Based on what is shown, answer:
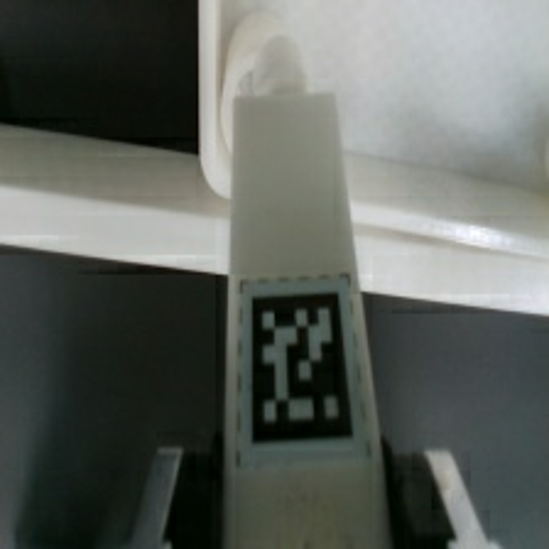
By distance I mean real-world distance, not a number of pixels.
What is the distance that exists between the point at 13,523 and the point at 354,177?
0.36 metres

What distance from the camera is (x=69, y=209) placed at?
0.605 ft

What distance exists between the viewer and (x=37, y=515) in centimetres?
34.4

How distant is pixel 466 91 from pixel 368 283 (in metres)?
0.07

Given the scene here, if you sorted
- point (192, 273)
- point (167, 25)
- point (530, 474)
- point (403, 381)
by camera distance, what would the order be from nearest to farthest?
point (167, 25), point (192, 273), point (403, 381), point (530, 474)

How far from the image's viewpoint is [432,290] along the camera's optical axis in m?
0.20

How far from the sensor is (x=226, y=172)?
177mm

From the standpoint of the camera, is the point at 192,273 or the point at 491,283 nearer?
the point at 491,283

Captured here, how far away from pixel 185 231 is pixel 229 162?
31 millimetres

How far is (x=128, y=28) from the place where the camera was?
18.1 cm

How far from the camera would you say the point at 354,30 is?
0.18 m

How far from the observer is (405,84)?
187 millimetres

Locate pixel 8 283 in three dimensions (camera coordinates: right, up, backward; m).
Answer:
(-0.169, -0.004, -0.242)

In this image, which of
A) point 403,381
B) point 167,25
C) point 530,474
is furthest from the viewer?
point 530,474

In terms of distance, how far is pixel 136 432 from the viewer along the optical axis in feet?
0.97

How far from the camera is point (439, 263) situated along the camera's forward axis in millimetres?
192

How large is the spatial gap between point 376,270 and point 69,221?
0.15 metres

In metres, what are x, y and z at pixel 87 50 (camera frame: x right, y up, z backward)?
(-0.091, 0.059, -0.185)

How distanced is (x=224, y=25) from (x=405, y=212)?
0.324 feet

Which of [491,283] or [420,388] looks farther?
[420,388]

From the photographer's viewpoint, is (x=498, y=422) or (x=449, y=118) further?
(x=498, y=422)

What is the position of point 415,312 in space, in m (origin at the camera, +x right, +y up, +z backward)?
(0.086, -0.015, -0.245)

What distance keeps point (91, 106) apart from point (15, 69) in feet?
0.12
